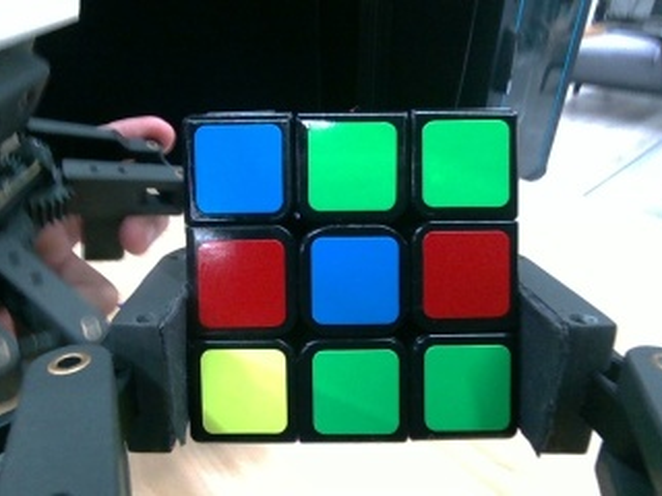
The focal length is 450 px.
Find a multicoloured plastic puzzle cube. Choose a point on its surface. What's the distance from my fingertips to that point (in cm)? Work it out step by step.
Where the fingertips would meet: pixel (338, 274), depth ~ 11.2 cm
Multicoloured plastic puzzle cube: pixel (350, 211), depth ~ 7.8 cm
Forward = object depth - fingertip depth = 7.8 - 11.2 = -3.4 cm
Right of the fingertips ~ -0.1 cm
Down from the fingertips ~ -1.3 cm
Straight-line distance = sqrt(forward**2 + right**2 + down**2) = sqrt((-3.4)**2 + (-0.1)**2 + (-1.3)**2) = 3.6 cm
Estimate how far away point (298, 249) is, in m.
0.078
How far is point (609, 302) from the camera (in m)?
0.328
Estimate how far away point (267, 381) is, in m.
0.079
